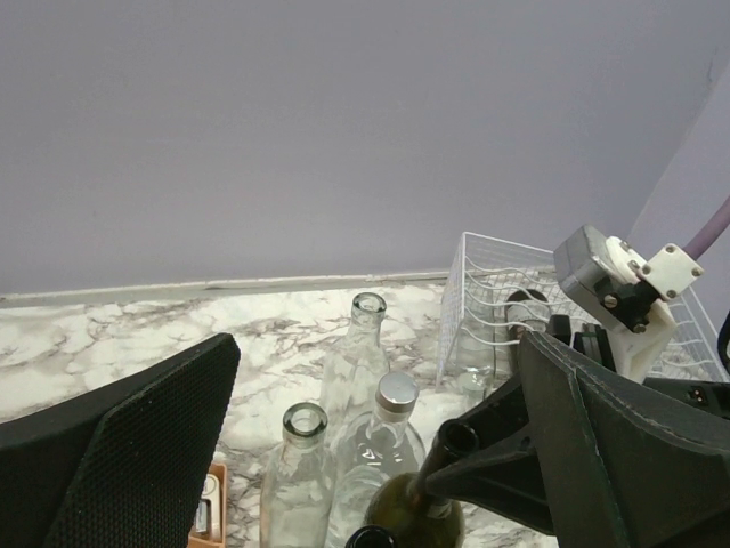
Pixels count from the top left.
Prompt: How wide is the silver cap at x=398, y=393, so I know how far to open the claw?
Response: 3.3 cm.

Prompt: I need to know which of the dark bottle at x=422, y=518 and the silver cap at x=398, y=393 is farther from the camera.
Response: The silver cap.

